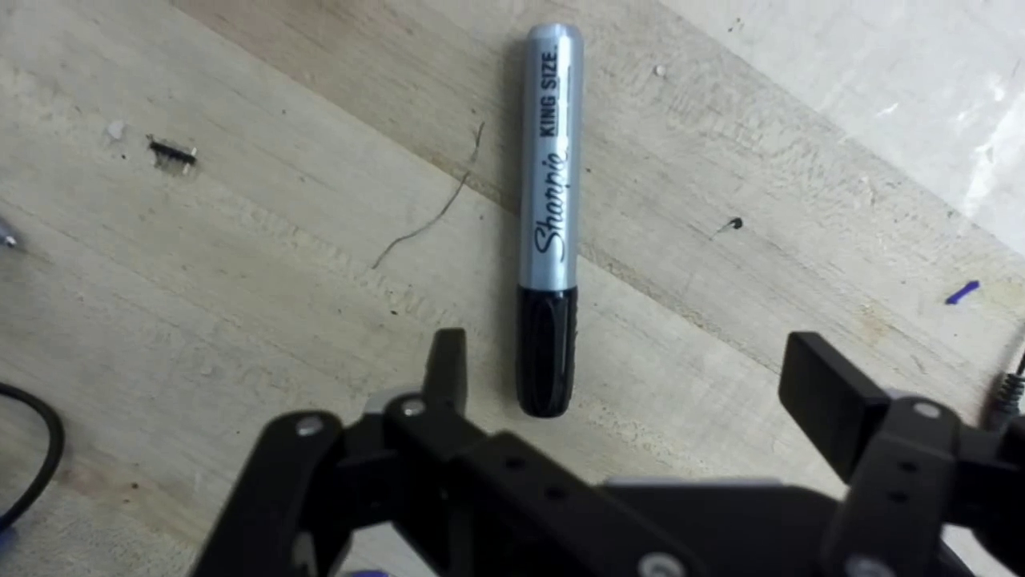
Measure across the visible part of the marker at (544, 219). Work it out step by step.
True size: about 1.9 cm
Edges: (520, 219), (575, 221)
Size in pixels = sqrt((575 - 520)^2 + (221 - 219)^2) = 55 px
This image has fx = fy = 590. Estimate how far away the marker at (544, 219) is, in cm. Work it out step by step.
Depth = focal length * true size / size in pixels = 590 * 1.9 / 55 = 20.4 cm
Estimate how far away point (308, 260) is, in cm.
22.2
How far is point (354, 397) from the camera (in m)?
0.234
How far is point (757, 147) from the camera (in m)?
0.223
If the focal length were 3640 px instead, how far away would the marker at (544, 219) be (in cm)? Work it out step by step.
Depth = focal length * true size / size in pixels = 3640 * 1.9 / 55 = 125.7 cm
